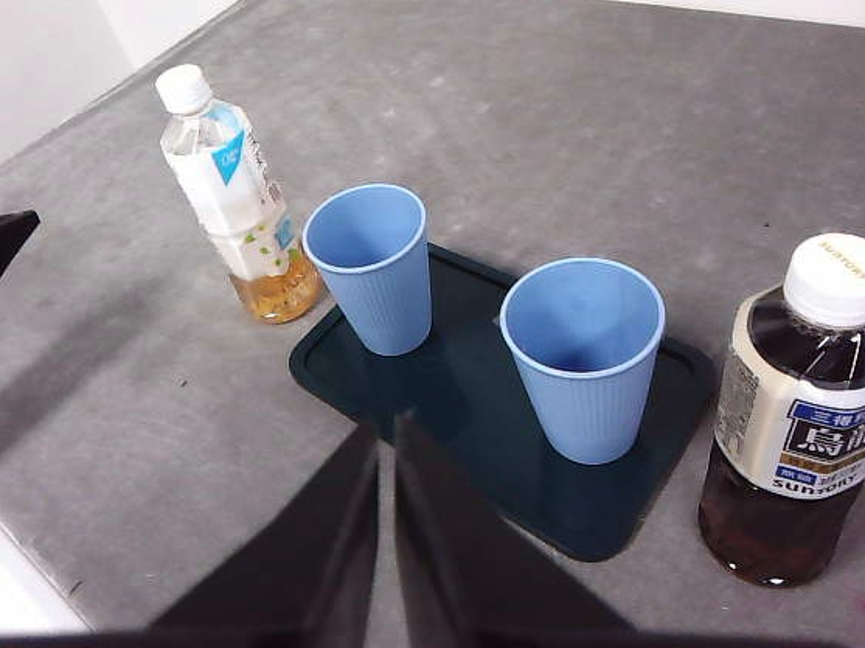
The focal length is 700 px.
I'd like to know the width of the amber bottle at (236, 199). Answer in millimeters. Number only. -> 59
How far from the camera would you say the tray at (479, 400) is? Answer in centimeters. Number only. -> 47.0
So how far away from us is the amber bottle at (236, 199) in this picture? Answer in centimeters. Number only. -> 48.3
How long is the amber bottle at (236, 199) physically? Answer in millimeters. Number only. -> 210
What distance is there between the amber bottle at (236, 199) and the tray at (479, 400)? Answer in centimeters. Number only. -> 21.4
